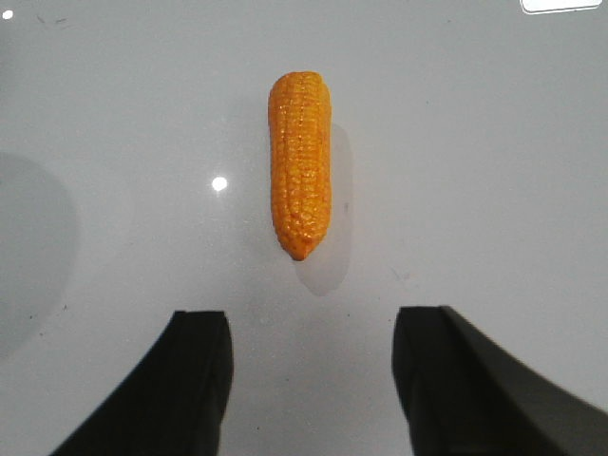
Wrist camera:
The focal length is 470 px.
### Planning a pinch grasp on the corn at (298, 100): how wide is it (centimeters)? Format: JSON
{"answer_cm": 3.8}

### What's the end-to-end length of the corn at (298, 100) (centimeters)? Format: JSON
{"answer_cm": 12.9}

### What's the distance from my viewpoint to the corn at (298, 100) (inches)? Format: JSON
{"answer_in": 12.3}

